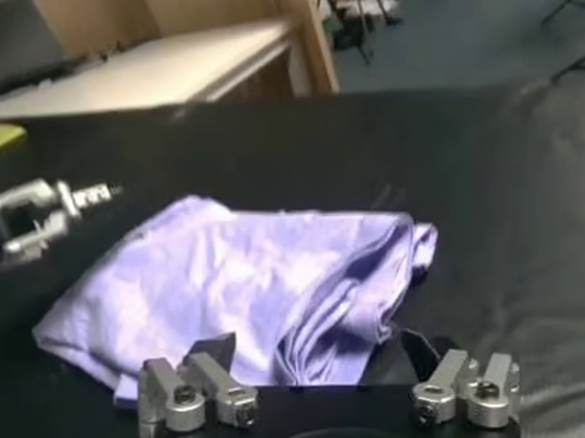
Looking at this photo, what's the depth of the point at <263, 17>?
Depth: 1.62 m.
Given the point at <493, 264> and the point at <557, 0>, return the one farther from the camera.
I think the point at <557, 0>.
From the camera's point of view, is the point at <41, 313> more than 0.22 m away? Yes or no?
yes
between the point at <341, 116> and the point at <148, 32> which is further from camera
The point at <148, 32> lies farther out.
What is the distance between the camera and the point at <104, 24>?
1.90 m or so.
